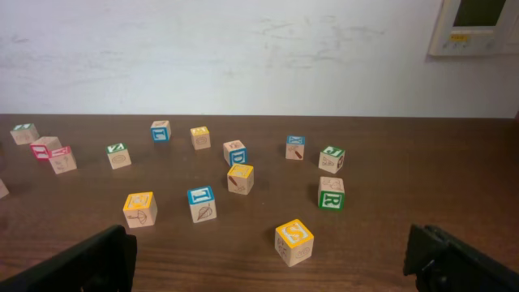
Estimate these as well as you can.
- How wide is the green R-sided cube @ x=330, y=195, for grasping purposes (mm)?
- about 32 millimeters
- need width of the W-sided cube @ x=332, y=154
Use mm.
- about 37 millimeters
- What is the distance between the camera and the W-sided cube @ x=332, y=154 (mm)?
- about 408 millimeters
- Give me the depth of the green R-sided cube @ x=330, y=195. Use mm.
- about 336 millimeters
